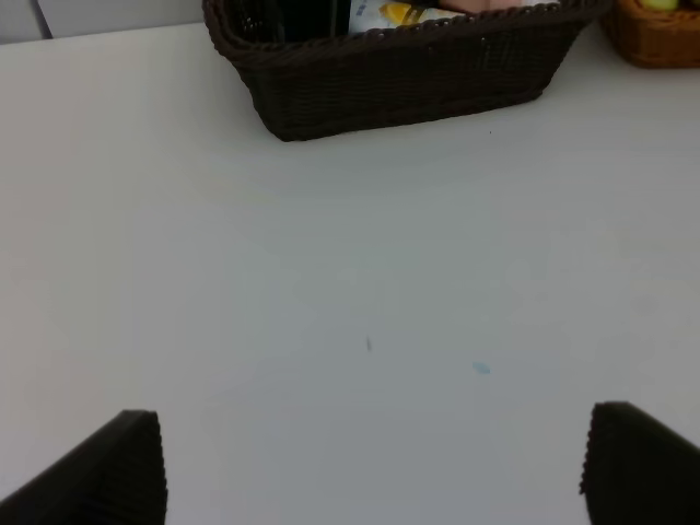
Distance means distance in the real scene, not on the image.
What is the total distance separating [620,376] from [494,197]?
16.3 cm

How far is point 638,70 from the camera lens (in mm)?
601

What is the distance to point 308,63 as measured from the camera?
1.518ft

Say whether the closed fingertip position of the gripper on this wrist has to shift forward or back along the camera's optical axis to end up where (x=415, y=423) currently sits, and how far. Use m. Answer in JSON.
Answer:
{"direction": "forward", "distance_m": 0.279}

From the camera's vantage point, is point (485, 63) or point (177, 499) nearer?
point (177, 499)

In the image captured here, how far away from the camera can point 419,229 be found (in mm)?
493

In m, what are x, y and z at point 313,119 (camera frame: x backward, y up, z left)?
(-0.522, 0.116, 0.033)

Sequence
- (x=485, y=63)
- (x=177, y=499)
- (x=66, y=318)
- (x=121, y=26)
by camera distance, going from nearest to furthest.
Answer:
(x=177, y=499) → (x=66, y=318) → (x=485, y=63) → (x=121, y=26)

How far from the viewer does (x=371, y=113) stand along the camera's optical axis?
53.0 centimetres

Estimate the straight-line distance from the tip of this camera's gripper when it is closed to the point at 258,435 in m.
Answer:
0.29

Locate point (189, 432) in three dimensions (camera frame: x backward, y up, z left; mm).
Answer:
(-398, -99, 99)

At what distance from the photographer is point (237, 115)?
562 millimetres

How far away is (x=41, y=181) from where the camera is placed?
51.5cm

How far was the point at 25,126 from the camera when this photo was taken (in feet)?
1.80

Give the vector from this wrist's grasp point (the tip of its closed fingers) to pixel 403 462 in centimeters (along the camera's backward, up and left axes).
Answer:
(-26.5, -8.4, -2.4)

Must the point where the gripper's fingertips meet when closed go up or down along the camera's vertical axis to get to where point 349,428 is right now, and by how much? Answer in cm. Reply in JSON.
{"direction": "down", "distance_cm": 6.7}

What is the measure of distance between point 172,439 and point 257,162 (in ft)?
0.76

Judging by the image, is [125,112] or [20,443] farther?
[125,112]

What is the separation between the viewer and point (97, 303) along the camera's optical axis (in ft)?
1.48

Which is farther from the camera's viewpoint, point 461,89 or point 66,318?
point 461,89

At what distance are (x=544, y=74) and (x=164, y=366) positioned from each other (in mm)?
370

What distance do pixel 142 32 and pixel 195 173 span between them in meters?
0.19

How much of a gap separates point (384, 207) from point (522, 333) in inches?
5.55

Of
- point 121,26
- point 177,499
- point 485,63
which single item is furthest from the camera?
point 121,26

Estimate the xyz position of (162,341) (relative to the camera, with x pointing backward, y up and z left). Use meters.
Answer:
(-0.434, -0.049, 0.126)

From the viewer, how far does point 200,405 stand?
1.340ft

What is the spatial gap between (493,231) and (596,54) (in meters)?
0.24
